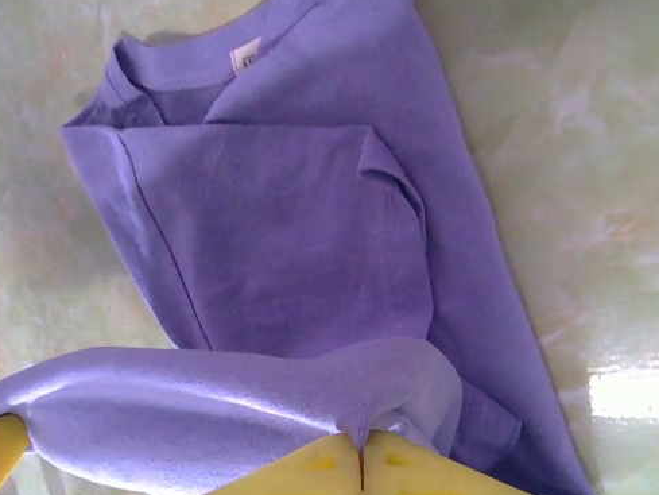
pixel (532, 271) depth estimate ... 7.1in
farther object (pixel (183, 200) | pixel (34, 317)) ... pixel (34, 317)
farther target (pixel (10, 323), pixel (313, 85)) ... pixel (10, 323)
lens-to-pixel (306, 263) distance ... 8.7in
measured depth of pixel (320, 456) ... 3.2in
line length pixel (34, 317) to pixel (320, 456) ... 14.8in
